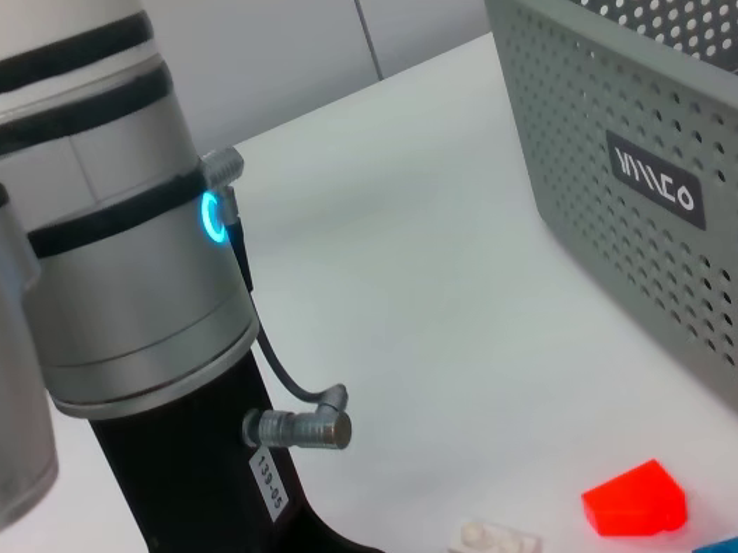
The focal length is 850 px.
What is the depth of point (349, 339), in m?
0.45
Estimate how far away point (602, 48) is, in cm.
27.8
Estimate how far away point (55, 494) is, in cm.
43.5
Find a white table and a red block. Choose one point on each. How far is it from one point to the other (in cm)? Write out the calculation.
White table: at (409, 262), depth ≈ 48.4 cm
Red block: at (635, 499), depth ≈ 30.7 cm
Offset in the image plane ≈ 11.0 cm
Depth offset = 48.4 - 30.7 = 17.7 cm
Distance = sqrt(offset in the image plane^2 + depth offset^2) = sqrt(11.0^2 + 17.7^2) = 20.8 cm
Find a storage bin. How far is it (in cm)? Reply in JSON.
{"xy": [661, 178], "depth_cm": 29.4}
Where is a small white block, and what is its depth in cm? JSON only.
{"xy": [497, 546], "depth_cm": 32.0}
